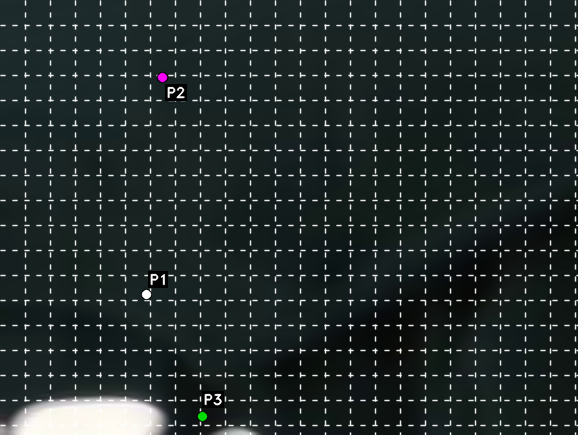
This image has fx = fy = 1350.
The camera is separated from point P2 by 330mm.
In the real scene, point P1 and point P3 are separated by 34mm, point to point.
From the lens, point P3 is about 278mm away.
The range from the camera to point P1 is 299mm.
